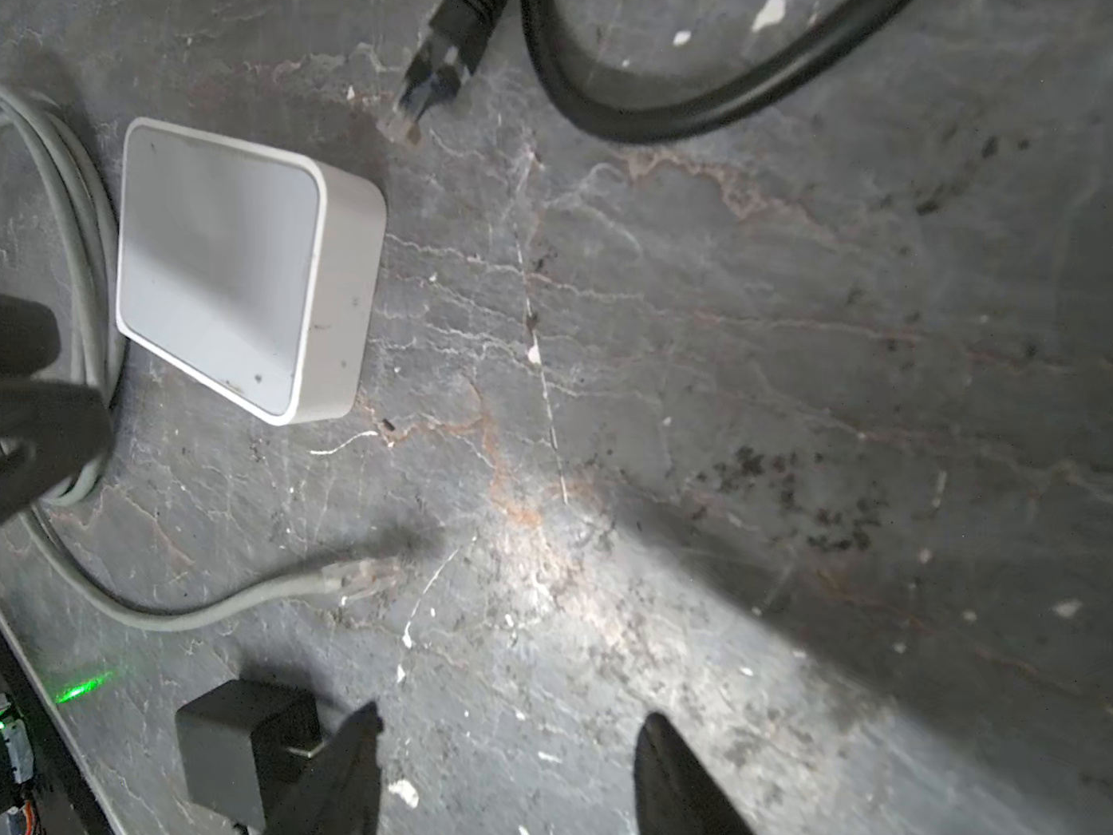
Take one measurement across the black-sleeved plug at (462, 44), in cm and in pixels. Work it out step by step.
True size: about 1.2 cm
Edges: (428, 28), (482, 54)
Apparent size = sqrt((482 - 428)^2 + (54 - 28)^2) = 60 px
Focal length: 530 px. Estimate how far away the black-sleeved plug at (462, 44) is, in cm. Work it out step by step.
Depth = focal length * true size / apparent size = 530 * 1.2 / 60 = 10.6 cm
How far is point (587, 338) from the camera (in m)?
0.127
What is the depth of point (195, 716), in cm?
19.2
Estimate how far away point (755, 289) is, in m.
0.107
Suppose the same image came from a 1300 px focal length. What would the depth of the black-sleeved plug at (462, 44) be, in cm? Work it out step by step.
Depth = focal length * true size / apparent size = 1300 * 1.2 / 60 = 26.0 cm
